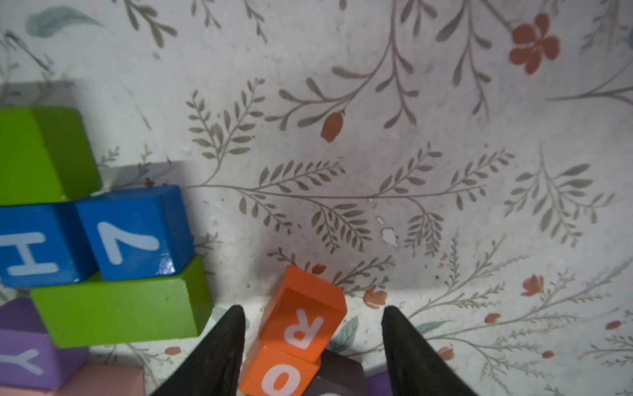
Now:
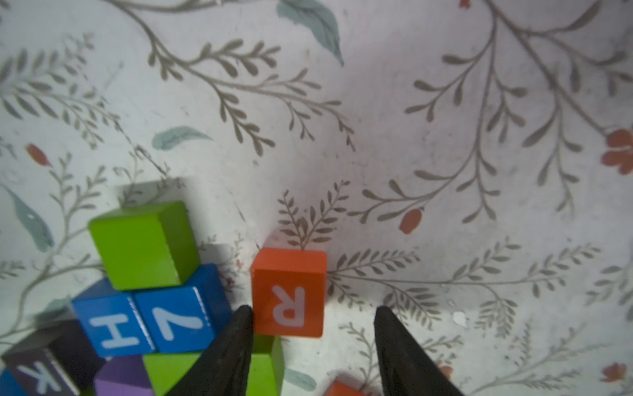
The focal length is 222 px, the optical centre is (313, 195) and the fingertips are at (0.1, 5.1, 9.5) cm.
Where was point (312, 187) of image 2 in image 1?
[223, 87]
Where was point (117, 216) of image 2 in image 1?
out of view
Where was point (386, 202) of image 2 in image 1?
[306, 105]
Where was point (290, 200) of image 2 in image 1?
[200, 103]
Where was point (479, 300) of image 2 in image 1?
[407, 215]
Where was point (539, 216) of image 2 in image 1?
[457, 119]
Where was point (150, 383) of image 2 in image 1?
[44, 326]
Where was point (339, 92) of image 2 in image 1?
out of view
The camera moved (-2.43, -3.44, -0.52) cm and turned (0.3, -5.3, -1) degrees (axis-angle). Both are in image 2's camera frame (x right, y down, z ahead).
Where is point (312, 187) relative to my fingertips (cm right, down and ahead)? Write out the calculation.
Same point in image 1: (223, 87)
Lens distortion: small
Corrected for the turn = (223, 87) rotated by (-0.3, 5.3, 1) degrees = (248, 91)
Shift in y = 91 - 187 = -96 px
Pixels from centre = 91 - 195 = -104 px
Depth = (focal length · move down - pixels from centre · move ahead) / shift = (222 · (-3.44) - (-104) · (-0.52)) / (-96) = (-763.68 - 54.08) / (-96) = -817.76 / (-96) = 8.5 cm
Right of the camera = (x - centre x) · depth / focal length = (312 - 313) · 8.5 / 222 = 0.0 cm
Down from the camera = (y - centre y) · depth / focal length = (187 - 195) · 8.5 / 222 = -0.3 cm
Offset = (right, down, depth) - fingertips = (0.0, -0.3, 8.5) - (0.1, 5.1, 9.5) = (-0.1, -5.4, -1.0) cm
Is that point where the fingertips would close? no
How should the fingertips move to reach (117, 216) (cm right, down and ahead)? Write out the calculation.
Same point in image 1: out of view, so can't triangulate
Estimated depth ≈ 8.4 cm
Right of the camera = (x - centre x) · depth / focal length = (117 - 313) · 8.4 / 222 = -7.4 cm
Down from the camera = (y - centre y) · depth / focal length = (216 - 195) · 8.4 / 222 = 0.8 cm
Offset = (right, down, depth) - fingertips = (-7.4, 0.8, 8.4) - (0.1, 5.1, 9.5) = (-7.5, -4.3, -1.1) cm
Is that point where the fingertips would close? no
